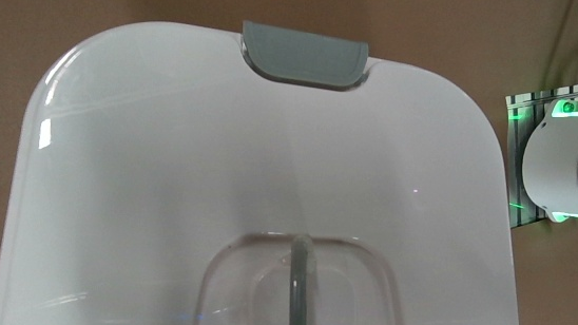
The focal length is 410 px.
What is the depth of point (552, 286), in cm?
68.1
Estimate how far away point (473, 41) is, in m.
0.54
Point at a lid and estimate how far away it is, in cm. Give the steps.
Position in the image: (141, 176)
Edge pixels: (1, 246), (511, 246)
Size in the image = 511 - 1 = 510 px
Physical size ≈ 23.8 cm
Distance from the camera = focal length * physical size / size in the image = 410 * 23.8 / 510 = 19.1 cm
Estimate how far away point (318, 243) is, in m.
0.21
